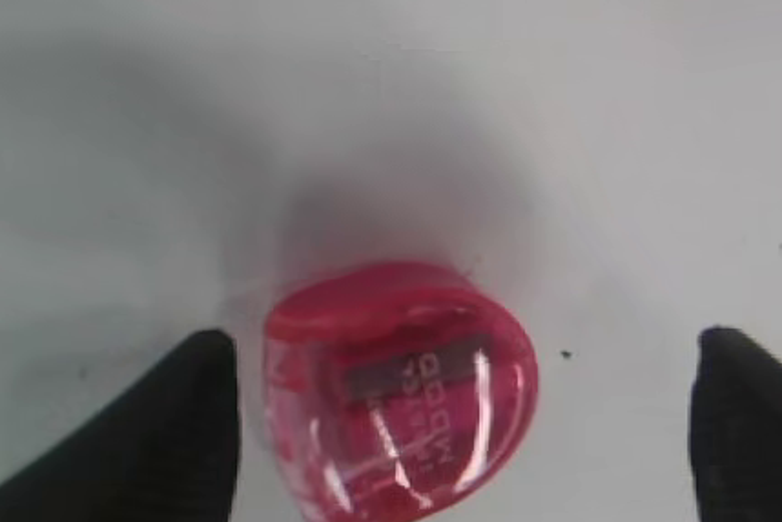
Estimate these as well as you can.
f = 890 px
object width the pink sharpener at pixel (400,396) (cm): 4
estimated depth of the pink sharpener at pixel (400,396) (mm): 132
